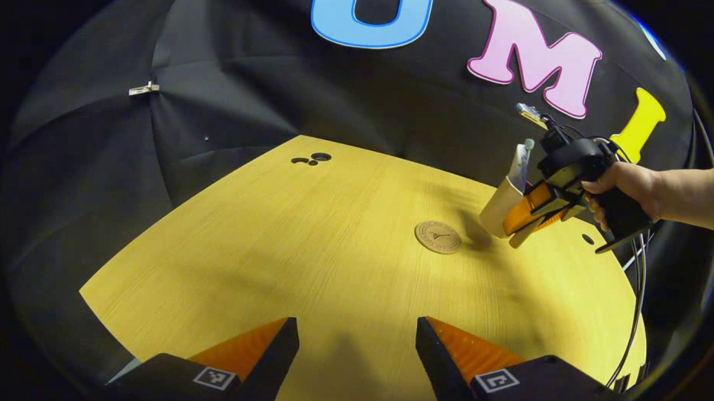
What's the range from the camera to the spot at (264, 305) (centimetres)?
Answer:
24.1 cm
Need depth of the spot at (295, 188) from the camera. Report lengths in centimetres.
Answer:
47.1 cm
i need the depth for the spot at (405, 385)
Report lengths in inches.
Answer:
6.9 in
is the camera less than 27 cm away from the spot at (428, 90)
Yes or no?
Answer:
no
